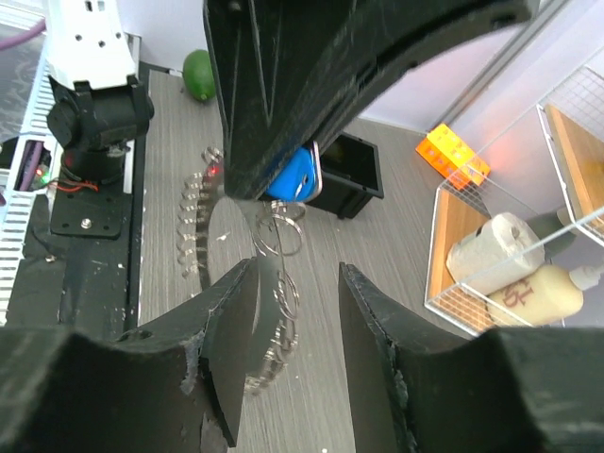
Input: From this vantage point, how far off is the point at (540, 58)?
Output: 74.5cm.
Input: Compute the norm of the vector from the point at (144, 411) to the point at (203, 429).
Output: 2.7cm.
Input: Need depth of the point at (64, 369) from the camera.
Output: 3.6cm.
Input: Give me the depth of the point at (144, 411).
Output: 5.3cm.
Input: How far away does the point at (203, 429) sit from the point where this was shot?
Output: 7.5cm.
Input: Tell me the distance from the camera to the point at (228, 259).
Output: 47.4cm.
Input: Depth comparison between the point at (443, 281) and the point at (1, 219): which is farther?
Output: The point at (443, 281).
